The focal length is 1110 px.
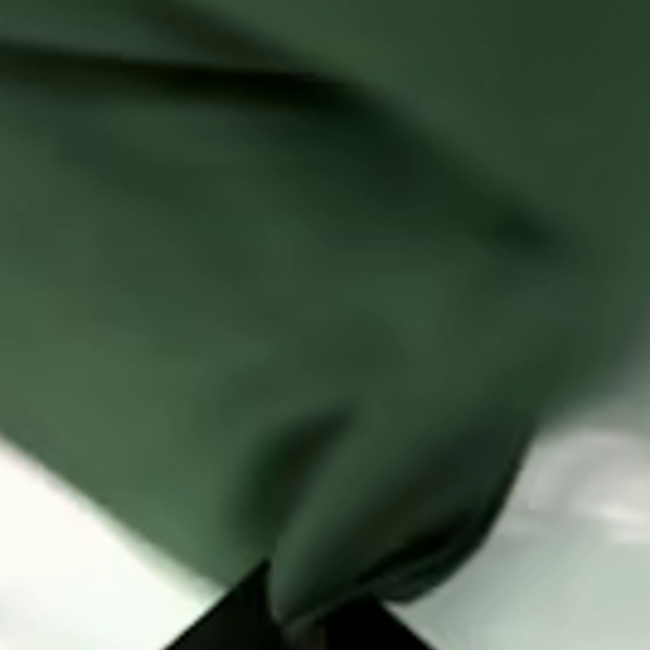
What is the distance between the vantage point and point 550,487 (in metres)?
0.173

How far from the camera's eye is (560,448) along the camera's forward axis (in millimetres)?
168

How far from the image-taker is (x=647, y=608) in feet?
0.571

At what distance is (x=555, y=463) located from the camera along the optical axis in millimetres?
170

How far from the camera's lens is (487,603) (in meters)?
0.194

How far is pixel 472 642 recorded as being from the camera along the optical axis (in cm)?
20.1

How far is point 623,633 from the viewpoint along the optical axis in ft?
0.588
